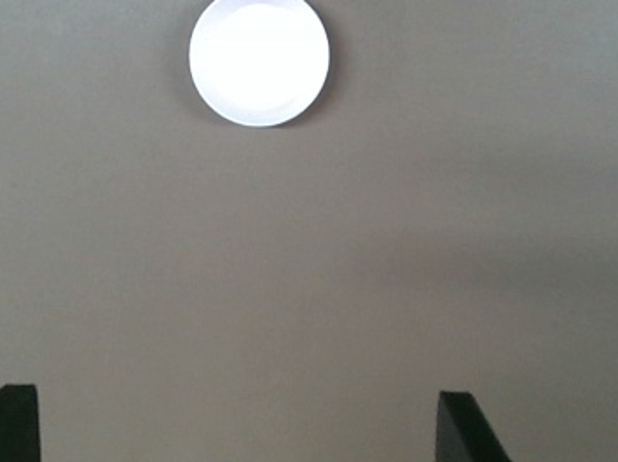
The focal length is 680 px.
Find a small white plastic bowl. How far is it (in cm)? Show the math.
Location: (259, 40)
Endpoints: (189, 55), (329, 55)
Apparent size = 329 - 189 = 140 px
Real size: about 12.2 cm
Depth = focal length * real size / apparent size = 680 * 12.2 / 140 = 59.3 cm
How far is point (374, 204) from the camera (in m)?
0.629
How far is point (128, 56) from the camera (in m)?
0.620
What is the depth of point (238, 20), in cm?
60.1
